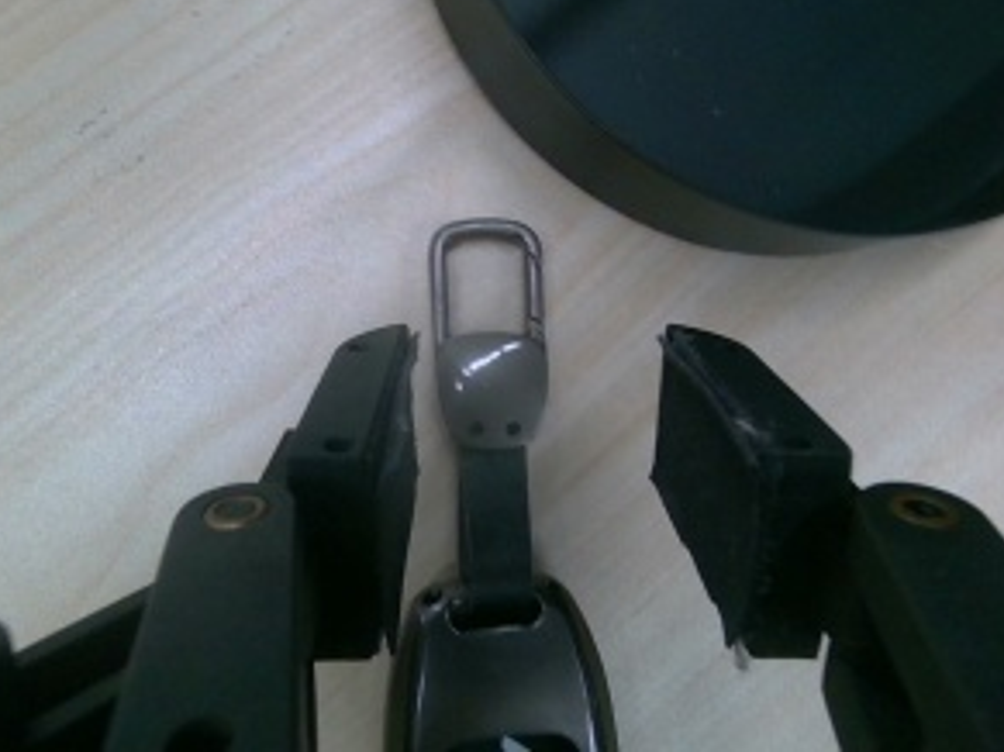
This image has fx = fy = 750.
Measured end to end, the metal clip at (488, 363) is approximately 4.3cm.
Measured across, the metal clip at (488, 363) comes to 2.0cm.
